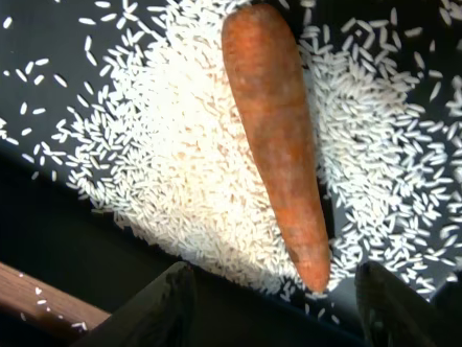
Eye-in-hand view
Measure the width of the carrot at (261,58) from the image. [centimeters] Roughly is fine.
2

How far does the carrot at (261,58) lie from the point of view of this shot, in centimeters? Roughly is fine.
11

